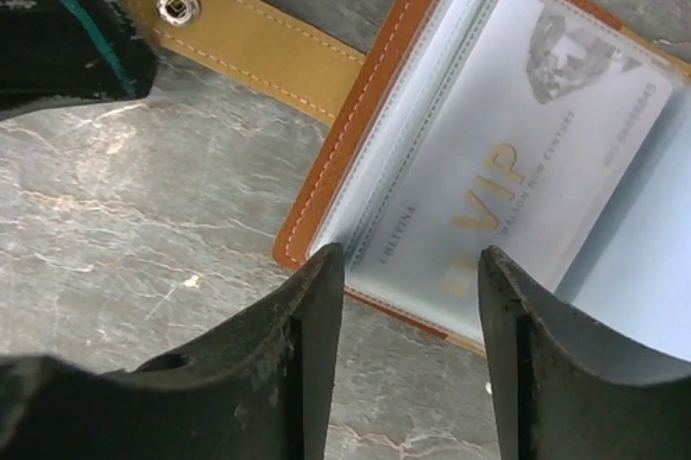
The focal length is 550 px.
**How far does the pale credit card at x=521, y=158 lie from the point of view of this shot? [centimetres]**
14.9 cm, roughly.

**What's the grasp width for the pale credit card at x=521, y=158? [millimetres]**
55 mm or so.

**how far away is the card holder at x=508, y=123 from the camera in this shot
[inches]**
The card holder at x=508, y=123 sits about 5.8 in away.

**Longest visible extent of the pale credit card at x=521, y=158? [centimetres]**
It's 9.4 cm long.

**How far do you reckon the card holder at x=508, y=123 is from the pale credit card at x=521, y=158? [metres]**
They're about 0.010 m apart.

